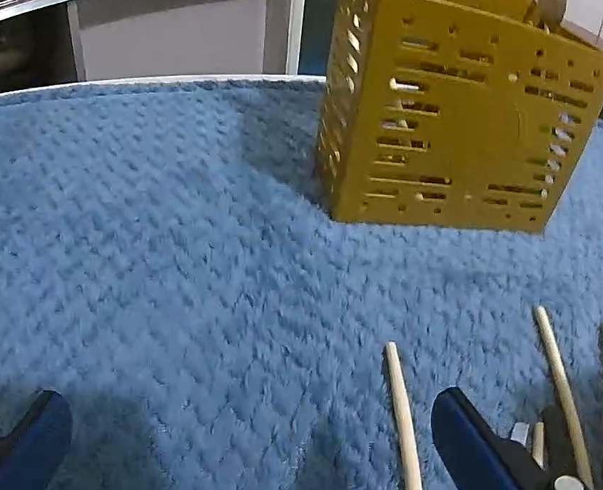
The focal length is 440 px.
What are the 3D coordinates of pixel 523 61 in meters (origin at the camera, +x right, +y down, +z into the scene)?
(0.112, -0.091, 0.186)

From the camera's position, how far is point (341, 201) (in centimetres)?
23.9

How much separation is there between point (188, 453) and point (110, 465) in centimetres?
3.0

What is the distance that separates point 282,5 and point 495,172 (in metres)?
1.07

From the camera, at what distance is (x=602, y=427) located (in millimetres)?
169

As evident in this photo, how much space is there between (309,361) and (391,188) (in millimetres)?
107

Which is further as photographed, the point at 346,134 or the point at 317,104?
the point at 317,104

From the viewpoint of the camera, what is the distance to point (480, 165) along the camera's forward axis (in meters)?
0.23

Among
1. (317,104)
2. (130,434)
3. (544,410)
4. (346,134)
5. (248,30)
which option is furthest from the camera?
(248,30)

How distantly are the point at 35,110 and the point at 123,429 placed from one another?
11.38 inches

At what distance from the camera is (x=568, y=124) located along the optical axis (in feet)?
0.70

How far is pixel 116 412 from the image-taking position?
5.89 inches

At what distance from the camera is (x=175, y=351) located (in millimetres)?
173

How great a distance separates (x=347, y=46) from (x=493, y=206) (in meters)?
0.13

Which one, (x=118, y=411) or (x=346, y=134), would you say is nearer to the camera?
(x=118, y=411)

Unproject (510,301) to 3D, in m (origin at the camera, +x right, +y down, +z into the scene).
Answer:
(0.115, 0.029, 0.221)

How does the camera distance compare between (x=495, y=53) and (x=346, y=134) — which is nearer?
(x=495, y=53)

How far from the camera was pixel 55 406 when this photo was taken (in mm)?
94

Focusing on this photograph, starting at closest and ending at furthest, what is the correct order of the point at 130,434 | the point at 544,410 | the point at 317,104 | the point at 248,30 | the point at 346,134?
1. the point at 130,434
2. the point at 544,410
3. the point at 346,134
4. the point at 317,104
5. the point at 248,30

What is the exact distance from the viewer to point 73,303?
0.597 feet

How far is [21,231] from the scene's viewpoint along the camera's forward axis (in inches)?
8.21

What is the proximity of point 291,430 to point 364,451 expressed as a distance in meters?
0.03

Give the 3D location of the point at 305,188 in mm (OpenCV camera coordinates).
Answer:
(2, -34, 264)
